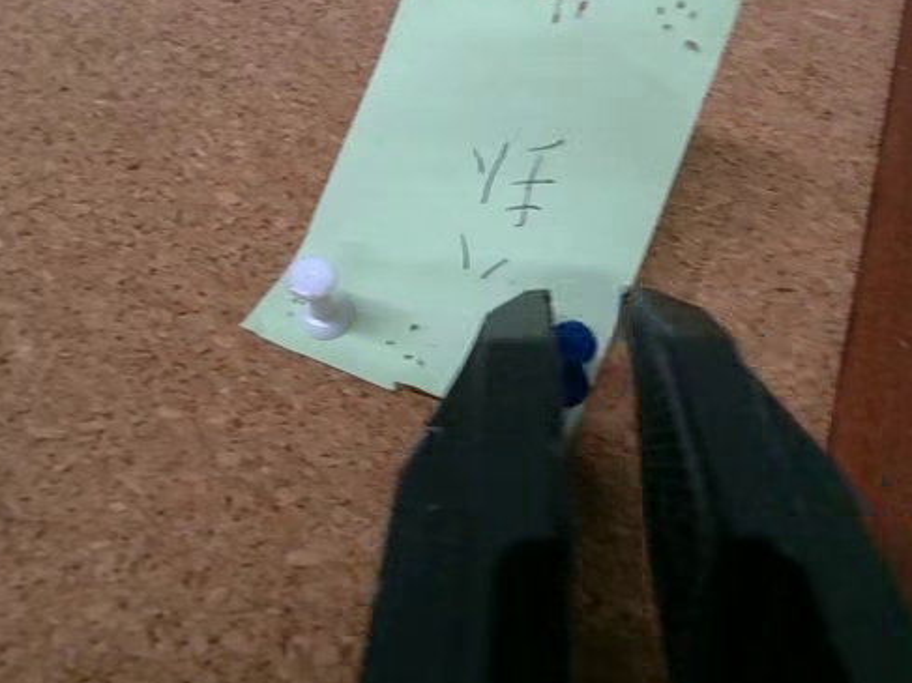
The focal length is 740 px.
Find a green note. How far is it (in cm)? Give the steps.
Position in the image: (519, 133)
Edges: (361, 105), (655, 224)
Apparent size = √((655 − 361)² + (224 − 105)²) = 317 px
True size ≈ 5.1 cm
Depth = focal length × true size ÷ apparent size = 740 × 5.1 ÷ 317 = 11.9 cm
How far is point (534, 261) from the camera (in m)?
0.114
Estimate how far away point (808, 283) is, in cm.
12.1
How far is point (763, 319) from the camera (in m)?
0.116
